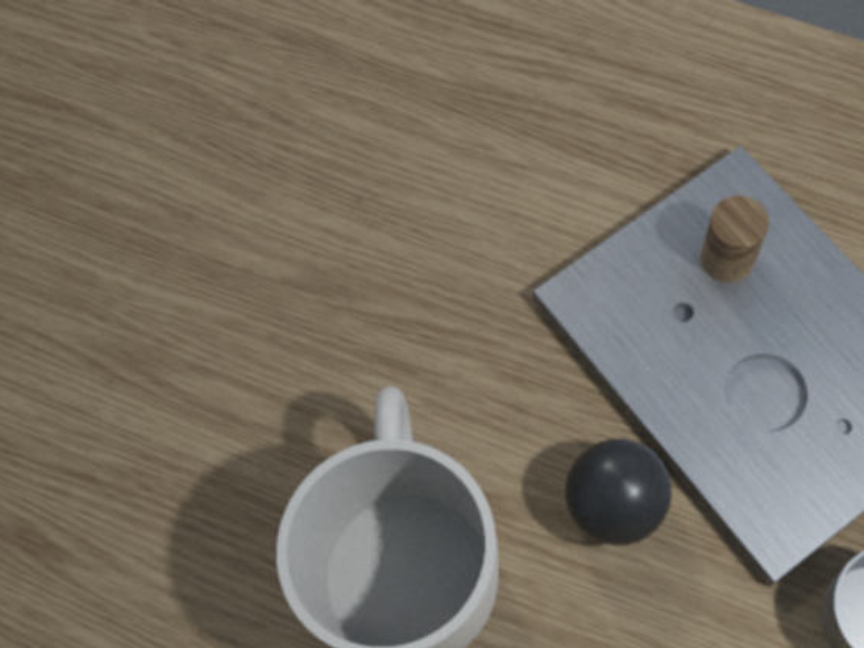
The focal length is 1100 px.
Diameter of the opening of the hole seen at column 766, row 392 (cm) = 4
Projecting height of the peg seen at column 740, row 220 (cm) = 3
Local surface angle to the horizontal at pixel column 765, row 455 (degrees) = 0
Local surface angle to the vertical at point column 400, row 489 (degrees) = 4
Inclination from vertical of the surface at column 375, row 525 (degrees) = 90
